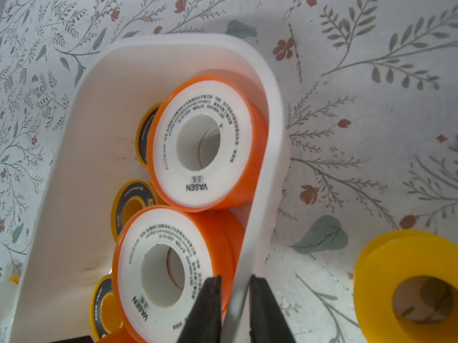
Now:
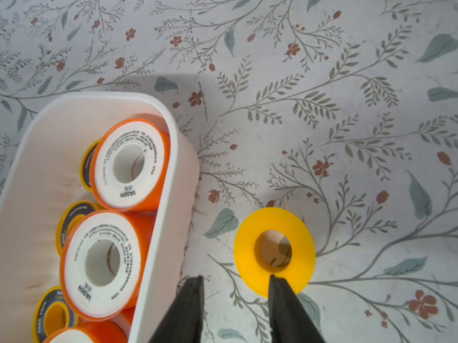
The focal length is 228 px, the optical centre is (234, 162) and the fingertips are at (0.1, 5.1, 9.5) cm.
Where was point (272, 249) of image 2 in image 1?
[410, 295]
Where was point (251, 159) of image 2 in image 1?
[376, 145]
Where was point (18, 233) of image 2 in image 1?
[70, 212]
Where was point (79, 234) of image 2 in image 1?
[134, 231]
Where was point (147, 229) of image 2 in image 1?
[222, 240]
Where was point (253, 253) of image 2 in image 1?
[391, 305]
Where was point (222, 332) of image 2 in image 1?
out of view
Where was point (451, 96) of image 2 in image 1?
out of view
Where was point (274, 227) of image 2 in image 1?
[441, 273]
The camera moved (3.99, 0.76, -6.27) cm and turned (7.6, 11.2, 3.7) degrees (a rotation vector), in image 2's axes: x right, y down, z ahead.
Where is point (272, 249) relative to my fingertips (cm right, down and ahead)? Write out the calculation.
Same point in image 1: (410, 295)
Lens distortion: small
Without the rotation = (410, 295) rotated by (-7.6, -11.2, -3.7) degrees = (366, 308)
Disparity in x = 366 − 272 = 94 px
Pixels from centre = 366 − 234 = 132 px
Depth = (focal length × move right − pixels from centre × move ahead) ÷ disparity = (228 × 3.99 − 132 × (-6.27)) ÷ 94 = (909.72 − (-827.64)) ÷ 94 = 1737.36 ÷ 94 = 18.5 cm
Right of the camera ≈ 3.1 cm
Down from the camera ≈ 6.6 cm
From the fingertips = (right, down, depth) − fingertips = (3.1, 6.6, 18.5) − (0.1, 5.1, 9.5) = (3.0, 1.5, 9.0) cm
Between the fingers? no
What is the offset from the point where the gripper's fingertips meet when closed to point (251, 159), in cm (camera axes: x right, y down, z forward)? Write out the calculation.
Same point in image 1: (376, 145)
Lens distortion: small
Without the rotation = (376, 145) rotated by (-7.6, -11.2, -3.7) degrees = (320, 169)
Disparity in x = 320 − 251 = 69 px
Pixels from centre = 320 − 234 = 86 px
Depth = (focal length × move right − pixels from centre × move ahead) ÷ disparity = (228 × 3.99 − 86 × (-6.27)) ÷ 69 = (909.72 − (-539.22)) ÷ 69 = 1448.94 ÷ 69 = 21.0 cm
Right of the camera = (x − centre x) × depth ÷ focal length = (251 − 234) × 21.0 ÷ 228 = 1.6 cm
Down from the camera = (y − centre y) × depth ÷ focal length = (159 − 162) × 21.0 ÷ 228 = -0.3 cm
From the fingertips = (right, down, depth) − fingertips = (1.6, -0.3, 21.0) − (0.1, 5.1, 9.5) = (1.5, -5.4, 11.5) cm
Between the fingers? no
